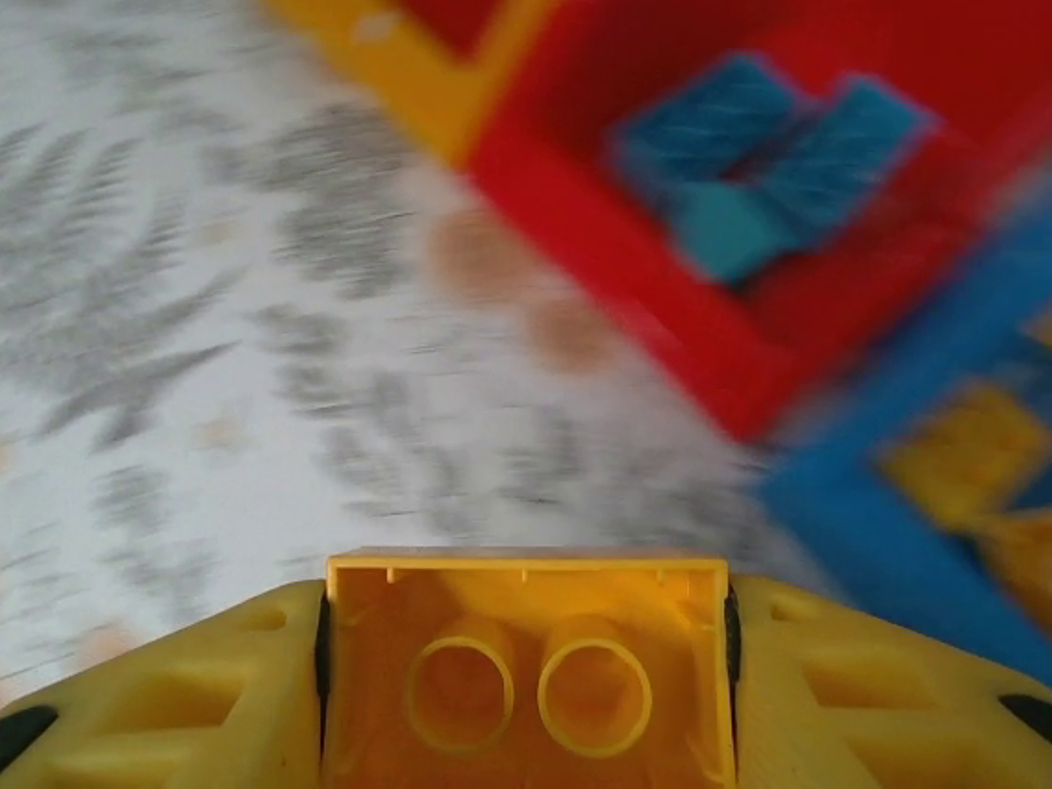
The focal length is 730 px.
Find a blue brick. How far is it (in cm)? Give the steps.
Position in the image: (845, 158)
Edge pixels: (805, 128), (875, 191)
Size in pixels = √((875 − 805)² + (191 − 128)²) = 94 px
Actual size ≈ 3.2 cm
Distance = focal length × actual size / size in pixels = 730 × 3.2 / 94 = 24.9 cm
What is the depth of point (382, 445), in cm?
22.1
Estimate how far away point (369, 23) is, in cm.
23.8
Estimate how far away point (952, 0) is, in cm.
24.3
